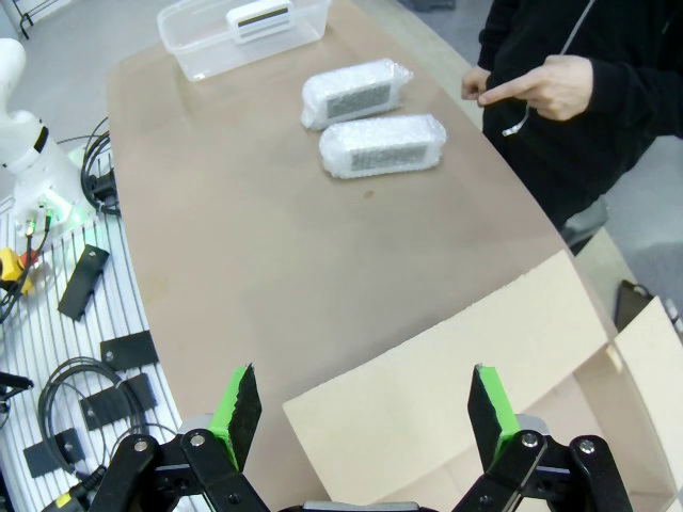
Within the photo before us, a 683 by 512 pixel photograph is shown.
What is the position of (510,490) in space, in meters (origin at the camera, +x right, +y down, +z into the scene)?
(0.039, 0.052, 0.073)

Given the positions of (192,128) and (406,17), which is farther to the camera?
(406,17)

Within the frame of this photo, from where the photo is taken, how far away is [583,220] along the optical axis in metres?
1.124

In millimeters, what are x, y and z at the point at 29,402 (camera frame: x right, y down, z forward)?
(-616, 272, 544)

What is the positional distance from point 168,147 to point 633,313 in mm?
1828

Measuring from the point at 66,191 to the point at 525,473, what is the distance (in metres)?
0.880

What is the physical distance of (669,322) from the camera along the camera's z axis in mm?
366

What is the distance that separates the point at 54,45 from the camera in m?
2.191

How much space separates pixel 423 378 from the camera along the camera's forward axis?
33.4 cm

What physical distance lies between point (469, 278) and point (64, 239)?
78.9 cm

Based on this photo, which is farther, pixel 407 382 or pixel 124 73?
pixel 124 73

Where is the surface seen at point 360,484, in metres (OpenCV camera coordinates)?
(0.016, 0.195, 0.305)

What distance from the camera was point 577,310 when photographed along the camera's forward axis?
36.3 cm

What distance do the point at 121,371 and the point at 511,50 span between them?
88.5cm

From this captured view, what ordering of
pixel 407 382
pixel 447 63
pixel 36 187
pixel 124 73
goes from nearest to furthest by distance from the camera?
1. pixel 407 382
2. pixel 36 187
3. pixel 124 73
4. pixel 447 63

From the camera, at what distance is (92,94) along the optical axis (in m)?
1.878

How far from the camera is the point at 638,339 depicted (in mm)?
355

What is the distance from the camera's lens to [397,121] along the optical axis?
20.13 inches

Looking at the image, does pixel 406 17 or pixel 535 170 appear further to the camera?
pixel 406 17

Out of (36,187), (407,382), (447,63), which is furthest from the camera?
(447,63)

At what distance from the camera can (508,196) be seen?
0.558 m

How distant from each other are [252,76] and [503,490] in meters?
0.740

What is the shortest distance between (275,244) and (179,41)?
21.87 inches
